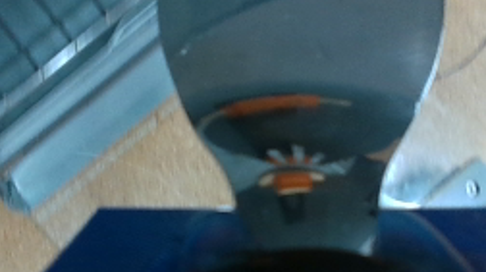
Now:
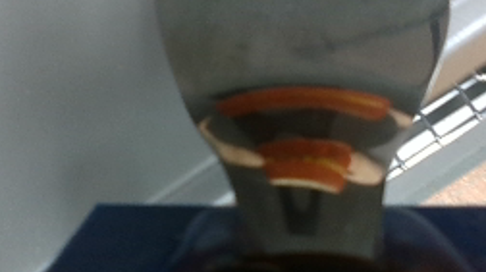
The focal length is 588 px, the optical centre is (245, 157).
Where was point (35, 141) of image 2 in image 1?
out of view
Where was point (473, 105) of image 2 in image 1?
out of view
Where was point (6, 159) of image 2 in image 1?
out of view
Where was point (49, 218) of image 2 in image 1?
out of view
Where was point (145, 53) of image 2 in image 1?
out of view
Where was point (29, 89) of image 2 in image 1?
out of view
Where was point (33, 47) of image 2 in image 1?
out of view
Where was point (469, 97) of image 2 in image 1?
out of view
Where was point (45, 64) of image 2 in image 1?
out of view
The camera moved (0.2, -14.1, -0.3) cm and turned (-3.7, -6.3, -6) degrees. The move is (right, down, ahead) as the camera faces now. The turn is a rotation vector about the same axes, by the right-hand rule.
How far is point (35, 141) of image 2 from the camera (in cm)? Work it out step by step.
Match in image 1: out of view, so can't triangulate
Estimated depth ≈ 13.8 cm
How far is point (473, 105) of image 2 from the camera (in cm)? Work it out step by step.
Match in image 1: out of view, so can't triangulate
Estimated depth ≈ 28.8 cm
